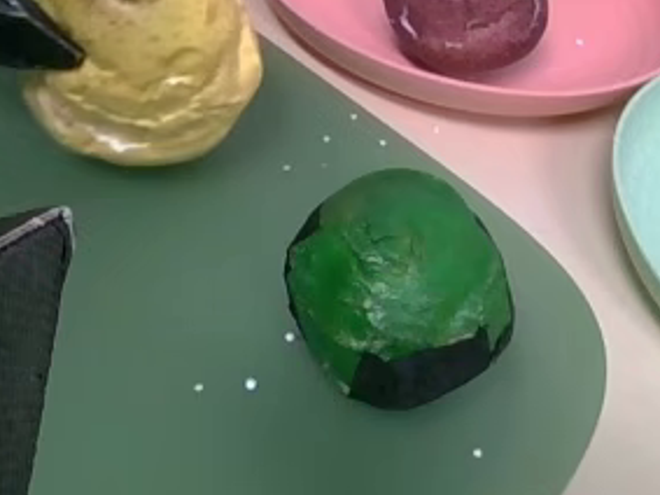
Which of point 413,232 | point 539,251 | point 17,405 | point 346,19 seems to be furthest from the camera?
point 346,19

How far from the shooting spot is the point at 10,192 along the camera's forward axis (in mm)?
278

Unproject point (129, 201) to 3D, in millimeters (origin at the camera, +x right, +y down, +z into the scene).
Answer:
(-62, -14, 283)

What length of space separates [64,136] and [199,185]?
0.153ft

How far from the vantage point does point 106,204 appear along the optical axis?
281 millimetres

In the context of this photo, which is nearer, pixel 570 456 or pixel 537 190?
pixel 570 456

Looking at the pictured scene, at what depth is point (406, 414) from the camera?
247 millimetres

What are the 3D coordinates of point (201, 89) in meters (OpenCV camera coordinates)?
(-0.038, -0.047, 0.271)

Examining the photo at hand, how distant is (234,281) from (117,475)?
0.068 metres

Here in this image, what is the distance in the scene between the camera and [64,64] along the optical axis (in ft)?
0.845

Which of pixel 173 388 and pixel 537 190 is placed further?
pixel 537 190

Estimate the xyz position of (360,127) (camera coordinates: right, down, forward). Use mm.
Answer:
(11, -43, 327)

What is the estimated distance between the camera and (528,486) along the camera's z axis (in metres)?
0.239

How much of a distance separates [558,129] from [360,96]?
0.076m

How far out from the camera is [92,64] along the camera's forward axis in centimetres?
26.0

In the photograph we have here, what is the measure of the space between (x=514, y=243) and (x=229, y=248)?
0.092 m

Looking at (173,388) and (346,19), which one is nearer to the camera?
(173,388)

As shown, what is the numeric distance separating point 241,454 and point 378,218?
6.8 cm

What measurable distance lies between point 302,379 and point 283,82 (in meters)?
0.132

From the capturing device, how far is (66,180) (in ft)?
0.935

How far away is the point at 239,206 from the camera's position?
0.953 feet

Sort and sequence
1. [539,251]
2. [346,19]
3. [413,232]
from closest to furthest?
[413,232] < [539,251] < [346,19]

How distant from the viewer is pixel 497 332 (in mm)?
233
